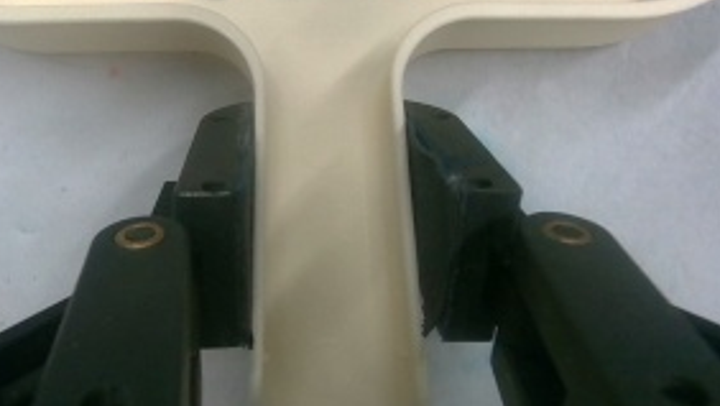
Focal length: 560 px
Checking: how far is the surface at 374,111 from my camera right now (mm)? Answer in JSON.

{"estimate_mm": 105}

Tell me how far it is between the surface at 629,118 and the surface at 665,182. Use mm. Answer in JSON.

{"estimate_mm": 15}

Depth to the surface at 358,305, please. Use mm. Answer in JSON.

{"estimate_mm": 98}

